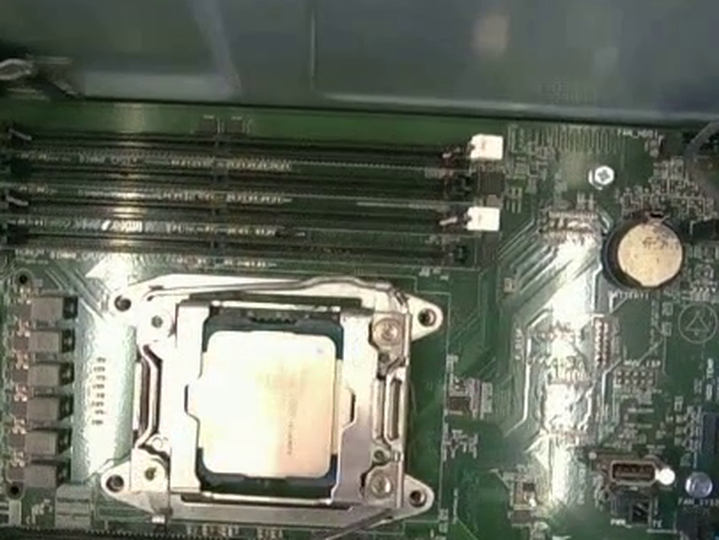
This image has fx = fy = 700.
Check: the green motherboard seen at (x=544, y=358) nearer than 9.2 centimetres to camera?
no
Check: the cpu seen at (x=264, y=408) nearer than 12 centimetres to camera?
no
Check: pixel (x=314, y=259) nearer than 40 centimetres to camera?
yes
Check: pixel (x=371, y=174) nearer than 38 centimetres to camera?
yes
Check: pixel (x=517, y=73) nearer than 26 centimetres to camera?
yes
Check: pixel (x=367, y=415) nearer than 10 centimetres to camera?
no
